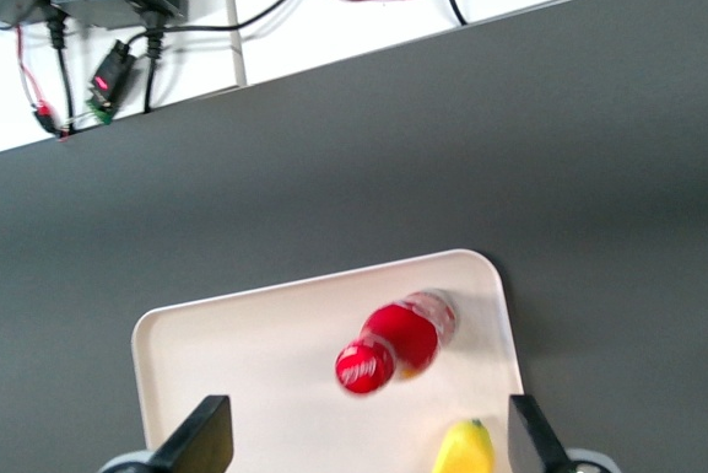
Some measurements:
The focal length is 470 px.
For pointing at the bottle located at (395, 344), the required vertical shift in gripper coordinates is down.
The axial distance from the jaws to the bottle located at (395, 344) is 5.7 inches.
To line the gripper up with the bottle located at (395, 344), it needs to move 0.4 inches right.
